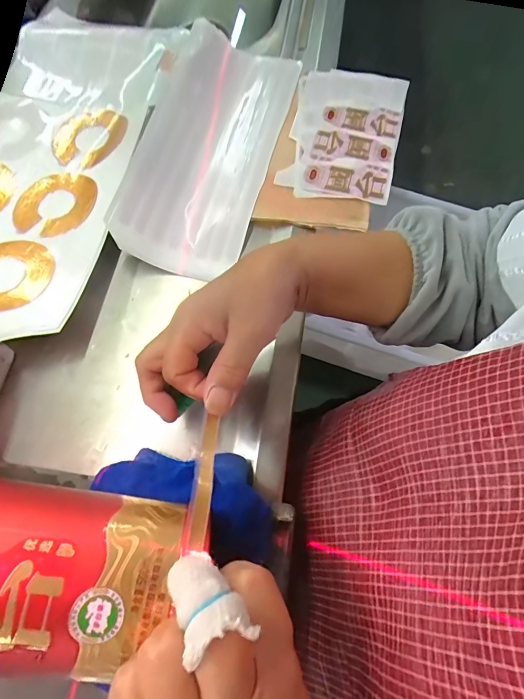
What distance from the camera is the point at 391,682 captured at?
0.672 ft

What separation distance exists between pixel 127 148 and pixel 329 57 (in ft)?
0.943

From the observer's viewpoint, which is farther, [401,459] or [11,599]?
[401,459]

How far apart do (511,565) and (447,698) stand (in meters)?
0.069

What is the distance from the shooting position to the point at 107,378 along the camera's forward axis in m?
0.345

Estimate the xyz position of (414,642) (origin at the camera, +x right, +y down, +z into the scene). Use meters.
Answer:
(0.077, 0.148, 0.196)

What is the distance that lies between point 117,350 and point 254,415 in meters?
0.139

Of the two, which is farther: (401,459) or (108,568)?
(401,459)

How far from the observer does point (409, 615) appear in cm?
20.5

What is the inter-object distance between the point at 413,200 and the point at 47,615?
3.499ft

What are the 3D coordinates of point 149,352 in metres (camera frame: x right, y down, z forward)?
(-0.078, 0.002, 0.266)

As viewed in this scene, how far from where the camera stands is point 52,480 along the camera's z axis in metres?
0.302

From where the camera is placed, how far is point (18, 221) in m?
0.391

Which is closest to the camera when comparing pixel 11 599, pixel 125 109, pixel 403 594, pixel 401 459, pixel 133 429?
pixel 11 599

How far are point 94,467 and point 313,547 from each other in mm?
188

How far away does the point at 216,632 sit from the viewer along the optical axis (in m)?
0.138

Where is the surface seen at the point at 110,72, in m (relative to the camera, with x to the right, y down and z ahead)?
(-0.184, -0.338, 0.471)

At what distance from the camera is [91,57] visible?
470 mm

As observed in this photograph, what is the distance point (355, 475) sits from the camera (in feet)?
0.954

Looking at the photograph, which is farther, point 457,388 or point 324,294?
point 324,294

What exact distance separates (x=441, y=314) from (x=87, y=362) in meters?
0.307

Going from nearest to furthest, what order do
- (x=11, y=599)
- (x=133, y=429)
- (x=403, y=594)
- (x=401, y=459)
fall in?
(x=11, y=599), (x=403, y=594), (x=401, y=459), (x=133, y=429)

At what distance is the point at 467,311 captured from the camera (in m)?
0.304
